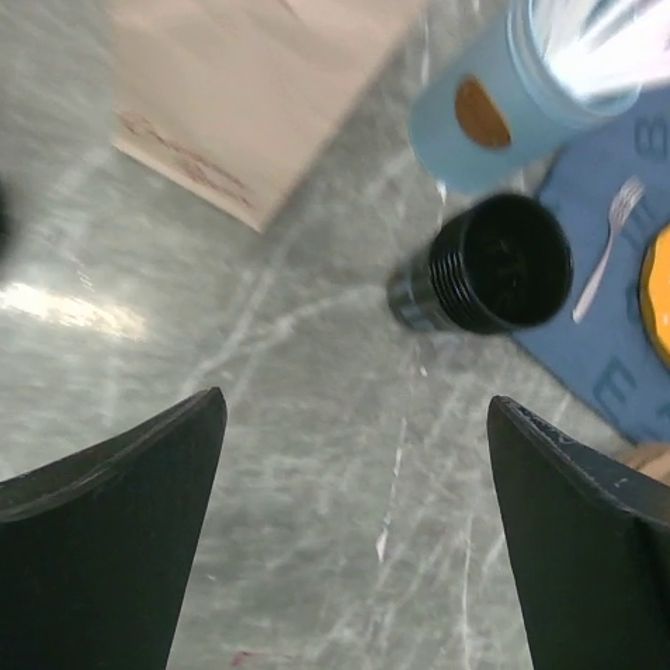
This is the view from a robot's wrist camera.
How far are the tips of the gripper jaws from the cup at (x=495, y=273) in centimetres? Leave out the unit.

28.1

